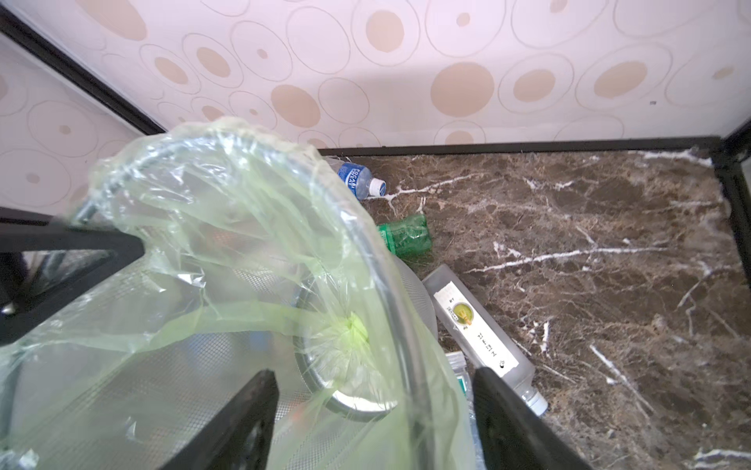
The sideways correction needed to align the end effector with the green bottle is 5.4 cm right.
Looking down the gripper's axis, the fingertips are behind the green bottle by 32.0 cm.
